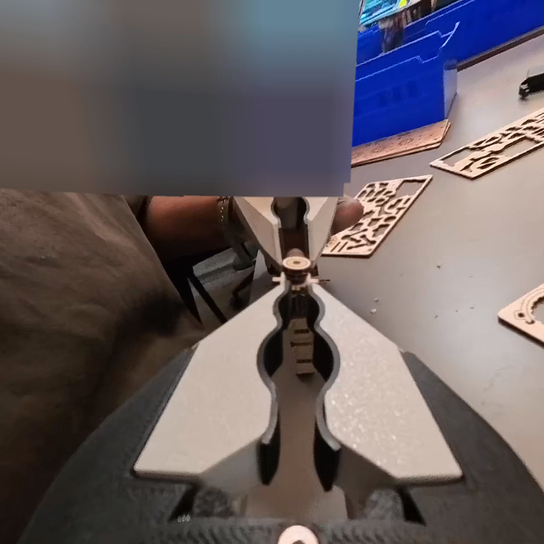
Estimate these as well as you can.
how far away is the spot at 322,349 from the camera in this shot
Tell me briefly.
Roughly 9.9 centimeters.

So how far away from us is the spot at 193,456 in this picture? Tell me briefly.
About 6.4 centimeters from the camera.

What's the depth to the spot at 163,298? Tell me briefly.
31.5 centimeters or so.

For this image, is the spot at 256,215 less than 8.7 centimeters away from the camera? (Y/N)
N

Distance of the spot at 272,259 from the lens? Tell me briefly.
18.9 centimeters, roughly.

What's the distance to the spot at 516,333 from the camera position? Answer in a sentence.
The spot at 516,333 sits about 19.0 centimeters away.

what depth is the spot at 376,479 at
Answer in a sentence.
I'd estimate 5.9 centimeters.

